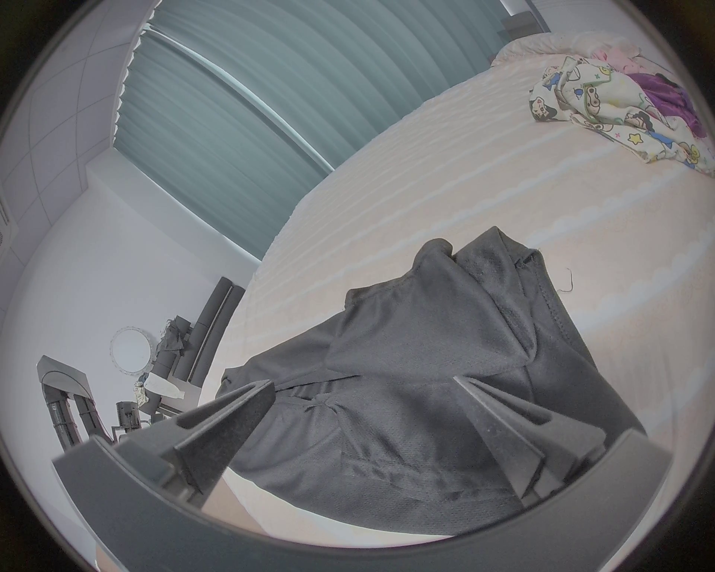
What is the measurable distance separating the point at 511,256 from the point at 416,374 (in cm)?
11.8

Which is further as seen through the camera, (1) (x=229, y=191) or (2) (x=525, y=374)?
(1) (x=229, y=191)

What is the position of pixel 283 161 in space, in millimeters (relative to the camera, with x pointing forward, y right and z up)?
(1398, -625, 1053)

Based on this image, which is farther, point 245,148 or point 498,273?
point 245,148

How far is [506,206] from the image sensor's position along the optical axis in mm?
160

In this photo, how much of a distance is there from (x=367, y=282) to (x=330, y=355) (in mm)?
108

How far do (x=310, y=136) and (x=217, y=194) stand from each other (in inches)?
46.54

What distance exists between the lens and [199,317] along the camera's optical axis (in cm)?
163.4

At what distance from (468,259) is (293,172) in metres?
1.757

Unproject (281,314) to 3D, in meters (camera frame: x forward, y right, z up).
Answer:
(0.396, -0.163, -0.060)

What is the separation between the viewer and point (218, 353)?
657 millimetres

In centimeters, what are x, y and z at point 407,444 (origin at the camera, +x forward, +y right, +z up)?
(10.4, 3.4, -10.5)

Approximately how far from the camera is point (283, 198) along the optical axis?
1.691 meters

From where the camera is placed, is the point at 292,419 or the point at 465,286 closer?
the point at 465,286

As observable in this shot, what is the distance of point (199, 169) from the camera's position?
1.378m

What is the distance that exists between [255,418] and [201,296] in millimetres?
2400

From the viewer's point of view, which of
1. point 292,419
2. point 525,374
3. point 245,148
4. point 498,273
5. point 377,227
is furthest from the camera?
point 245,148

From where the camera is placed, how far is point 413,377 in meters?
0.127

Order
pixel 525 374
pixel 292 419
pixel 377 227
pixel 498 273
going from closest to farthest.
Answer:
pixel 525 374 → pixel 498 273 → pixel 292 419 → pixel 377 227

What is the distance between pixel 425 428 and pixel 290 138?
5.823 ft

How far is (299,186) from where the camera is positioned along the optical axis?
1.585 meters

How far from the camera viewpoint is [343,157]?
52.99 inches

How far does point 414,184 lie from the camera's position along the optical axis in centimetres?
31.5
